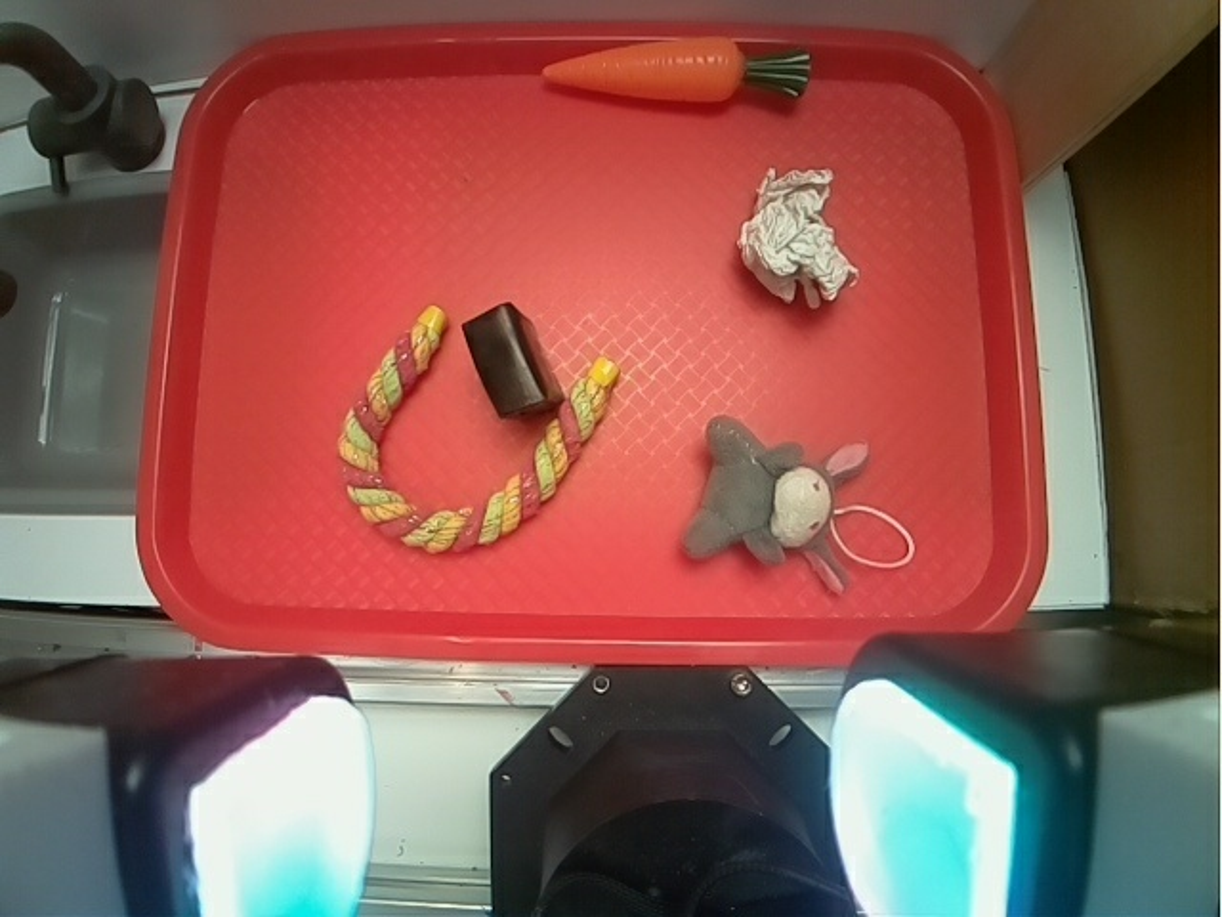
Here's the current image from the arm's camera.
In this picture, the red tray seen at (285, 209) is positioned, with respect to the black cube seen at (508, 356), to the left.
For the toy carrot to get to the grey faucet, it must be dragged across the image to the left.
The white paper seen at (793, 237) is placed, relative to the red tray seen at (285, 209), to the right in this shot.
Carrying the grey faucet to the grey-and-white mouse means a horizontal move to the right in the frame.
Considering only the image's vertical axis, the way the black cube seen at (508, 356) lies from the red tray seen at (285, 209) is down.
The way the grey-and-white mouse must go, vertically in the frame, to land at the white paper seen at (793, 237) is up.
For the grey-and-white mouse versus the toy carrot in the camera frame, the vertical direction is down.
